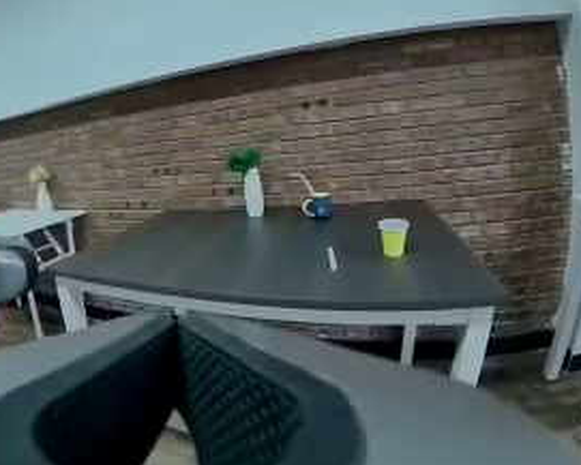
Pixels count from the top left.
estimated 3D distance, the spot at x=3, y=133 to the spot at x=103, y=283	1.94m.
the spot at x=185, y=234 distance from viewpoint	1.19m.
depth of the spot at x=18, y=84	1.38m.
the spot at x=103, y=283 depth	0.82m.
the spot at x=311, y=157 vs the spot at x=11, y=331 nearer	The spot at x=311, y=157.
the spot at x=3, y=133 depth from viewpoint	1.65m.
